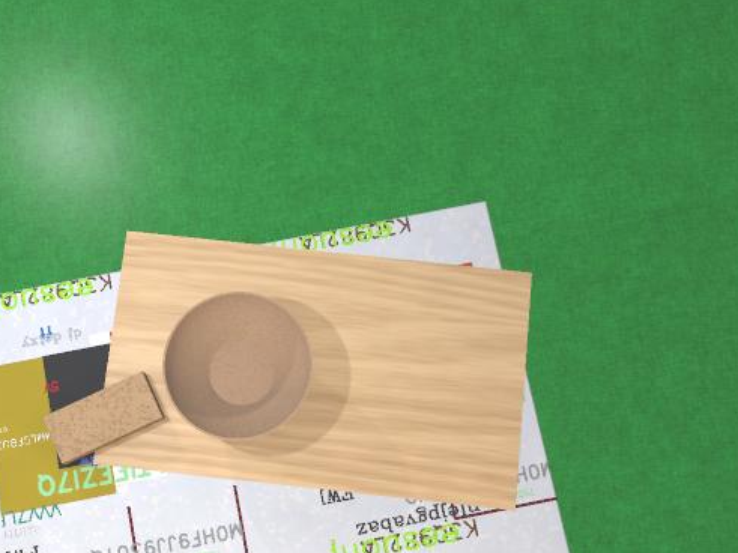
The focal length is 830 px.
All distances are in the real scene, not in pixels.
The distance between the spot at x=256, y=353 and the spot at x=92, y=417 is 8 inches.
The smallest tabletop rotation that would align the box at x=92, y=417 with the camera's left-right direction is 26 deg.
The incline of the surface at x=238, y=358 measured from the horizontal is 0 deg.
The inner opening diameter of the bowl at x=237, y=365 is 7 inches.
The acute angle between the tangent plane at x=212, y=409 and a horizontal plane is 49 deg.
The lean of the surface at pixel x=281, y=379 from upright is 45 deg.
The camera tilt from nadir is 15 deg.
